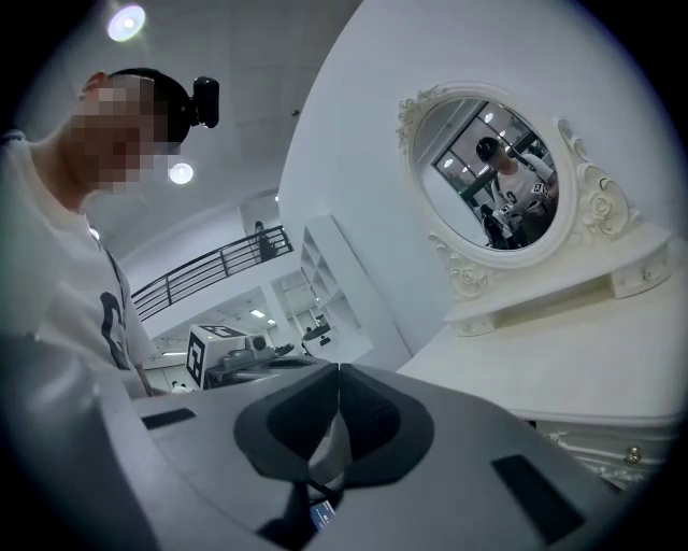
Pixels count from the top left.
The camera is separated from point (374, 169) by 75.4 centimeters.
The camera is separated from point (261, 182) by 345.6 centimeters.
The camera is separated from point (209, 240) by 324.7 centimeters.
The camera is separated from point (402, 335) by 115.0 centimeters.
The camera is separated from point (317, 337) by 223.9 centimeters.
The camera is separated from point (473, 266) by 49.6 centimeters.
